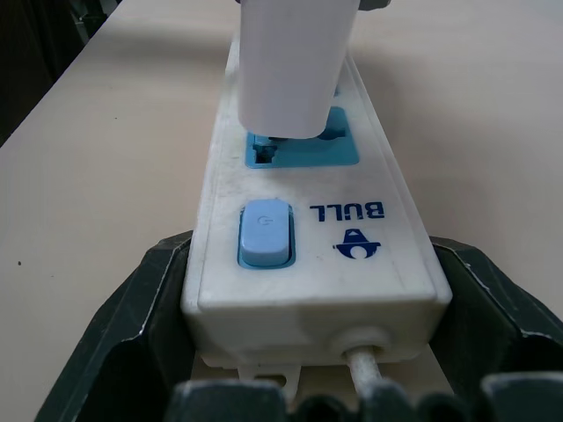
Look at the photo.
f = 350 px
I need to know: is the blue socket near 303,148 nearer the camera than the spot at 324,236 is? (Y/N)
N
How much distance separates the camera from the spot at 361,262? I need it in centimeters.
7.3
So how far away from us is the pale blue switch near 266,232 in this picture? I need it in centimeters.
7.6
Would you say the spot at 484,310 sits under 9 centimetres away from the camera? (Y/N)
Y
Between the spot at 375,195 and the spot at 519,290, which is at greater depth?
spot at 375,195
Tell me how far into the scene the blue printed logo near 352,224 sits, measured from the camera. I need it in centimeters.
8.1
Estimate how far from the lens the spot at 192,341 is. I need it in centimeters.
7.5
